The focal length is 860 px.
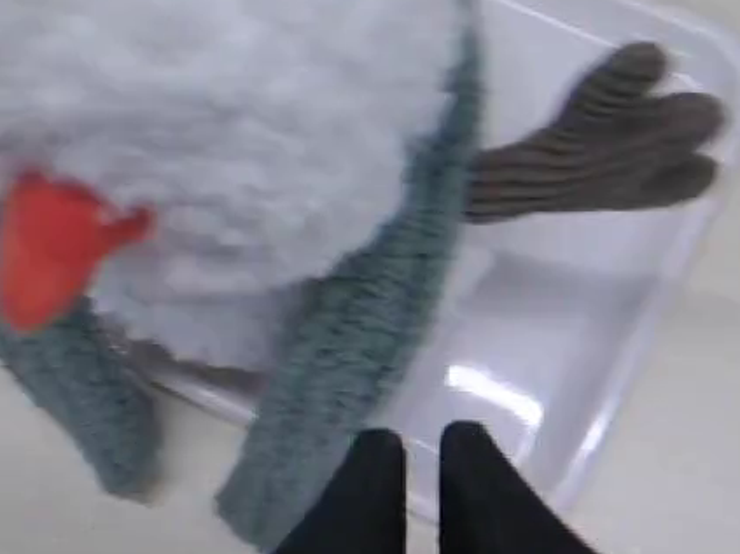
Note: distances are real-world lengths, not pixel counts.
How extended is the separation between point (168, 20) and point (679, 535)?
228mm

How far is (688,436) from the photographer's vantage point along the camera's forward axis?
28.4 cm

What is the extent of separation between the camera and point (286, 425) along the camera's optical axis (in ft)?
0.72

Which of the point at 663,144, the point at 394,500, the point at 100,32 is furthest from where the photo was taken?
the point at 663,144

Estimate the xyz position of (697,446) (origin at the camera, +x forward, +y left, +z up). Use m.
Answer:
(0.283, -0.108, -0.056)

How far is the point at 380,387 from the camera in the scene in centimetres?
21.9

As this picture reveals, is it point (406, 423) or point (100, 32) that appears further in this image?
point (406, 423)

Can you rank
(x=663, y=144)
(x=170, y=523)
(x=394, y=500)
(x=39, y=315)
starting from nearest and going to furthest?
(x=394, y=500) < (x=39, y=315) < (x=663, y=144) < (x=170, y=523)

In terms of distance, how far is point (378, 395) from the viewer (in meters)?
0.22

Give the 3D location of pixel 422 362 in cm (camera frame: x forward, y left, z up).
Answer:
(29.6, -1.8, -3.0)

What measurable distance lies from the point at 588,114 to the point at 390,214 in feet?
0.16

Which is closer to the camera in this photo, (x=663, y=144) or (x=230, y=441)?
(x=663, y=144)

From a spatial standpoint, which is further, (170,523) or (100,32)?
(170,523)

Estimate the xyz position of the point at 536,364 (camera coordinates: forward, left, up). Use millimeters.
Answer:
(293, -57, -30)

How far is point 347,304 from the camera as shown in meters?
0.20

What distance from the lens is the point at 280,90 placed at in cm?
14.7

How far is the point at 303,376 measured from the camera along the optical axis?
0.21m

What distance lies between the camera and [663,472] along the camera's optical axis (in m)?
0.28

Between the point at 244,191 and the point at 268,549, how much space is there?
135mm

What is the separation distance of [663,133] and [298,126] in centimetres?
8.6

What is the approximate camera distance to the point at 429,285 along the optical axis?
207mm

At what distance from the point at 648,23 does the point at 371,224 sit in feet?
0.63

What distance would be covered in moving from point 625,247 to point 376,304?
0.13m
